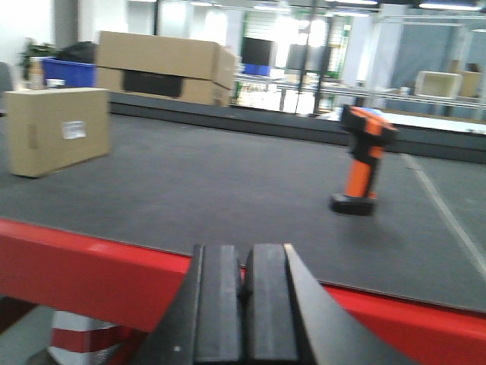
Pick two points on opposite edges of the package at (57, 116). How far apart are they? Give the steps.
True span ≈ 14.7 cm
Endpoints: (56, 89), (59, 168)
Span in pixels = √((59 - 56)² + (168 - 89)²) = 79 px
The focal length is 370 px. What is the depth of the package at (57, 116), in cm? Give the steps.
Distance = focal length × true span / span in pixels = 370 × 14.7 / 79 = 68.8 cm
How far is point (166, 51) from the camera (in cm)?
183.8
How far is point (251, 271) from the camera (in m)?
0.103
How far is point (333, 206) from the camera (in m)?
0.663
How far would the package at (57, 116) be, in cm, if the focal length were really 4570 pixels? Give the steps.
Distance = focal length × true span / span in pixels = 4570 × 14.7 / 79 = 850.4 cm
